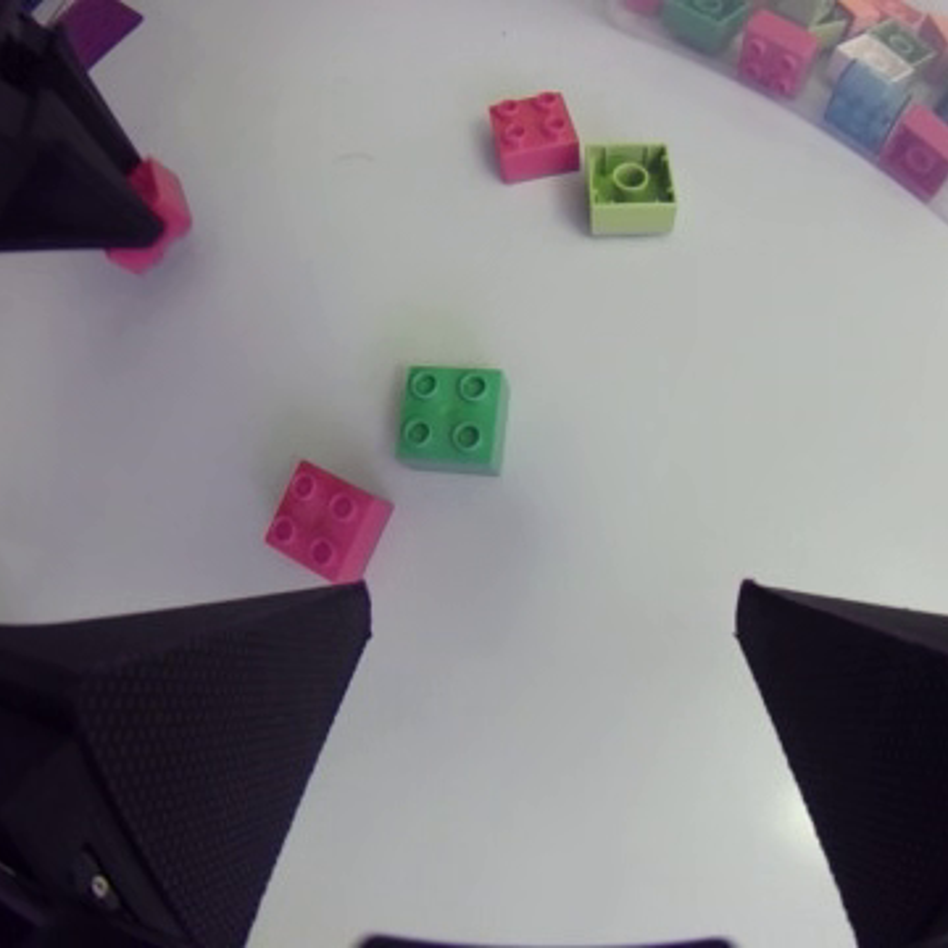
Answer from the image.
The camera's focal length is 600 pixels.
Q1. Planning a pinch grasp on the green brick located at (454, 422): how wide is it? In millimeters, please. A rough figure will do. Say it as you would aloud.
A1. thirty-four millimetres

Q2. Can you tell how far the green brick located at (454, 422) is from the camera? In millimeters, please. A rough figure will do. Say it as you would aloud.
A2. one hundred eighty-seven millimetres

